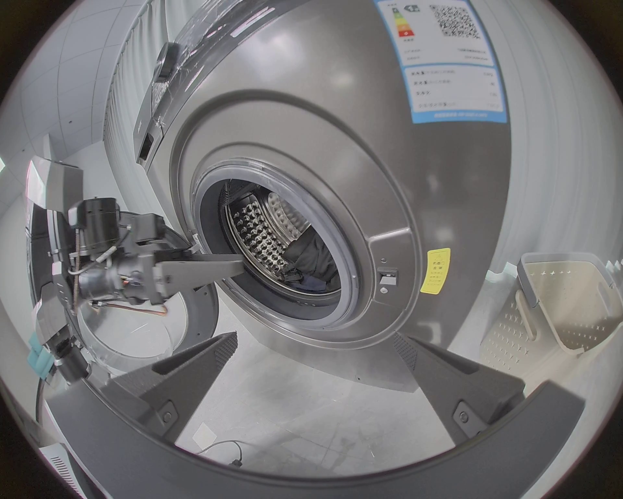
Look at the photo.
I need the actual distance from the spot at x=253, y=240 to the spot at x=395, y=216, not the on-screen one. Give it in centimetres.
48.3

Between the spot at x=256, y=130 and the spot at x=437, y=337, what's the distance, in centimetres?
32.7

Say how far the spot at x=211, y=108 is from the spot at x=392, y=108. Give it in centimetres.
17.8

